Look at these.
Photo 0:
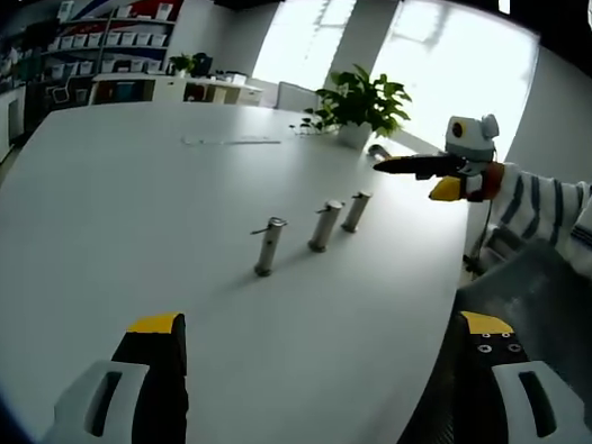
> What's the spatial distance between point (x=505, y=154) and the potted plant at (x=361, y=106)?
approximately 6.3 ft
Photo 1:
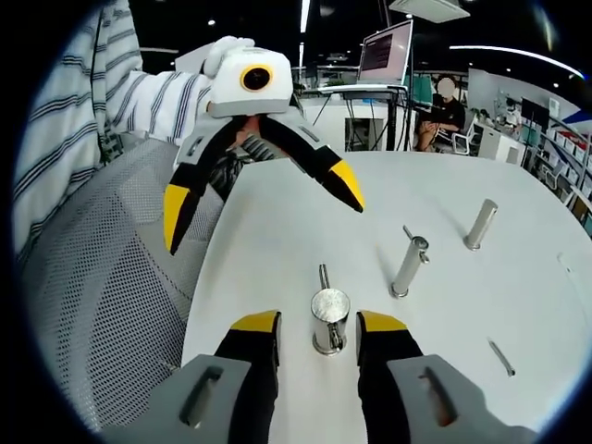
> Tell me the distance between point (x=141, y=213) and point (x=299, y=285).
approximately 0.7 ft
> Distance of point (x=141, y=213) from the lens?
approximately 0.6 ft
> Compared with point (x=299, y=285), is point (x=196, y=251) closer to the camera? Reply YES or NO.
NO
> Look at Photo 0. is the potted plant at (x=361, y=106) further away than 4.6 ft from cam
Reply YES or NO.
NO
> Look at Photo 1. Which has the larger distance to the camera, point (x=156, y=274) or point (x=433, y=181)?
point (x=433, y=181)
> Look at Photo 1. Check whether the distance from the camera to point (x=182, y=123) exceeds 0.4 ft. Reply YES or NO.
YES
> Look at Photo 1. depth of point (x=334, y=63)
approximately 12.4 ft
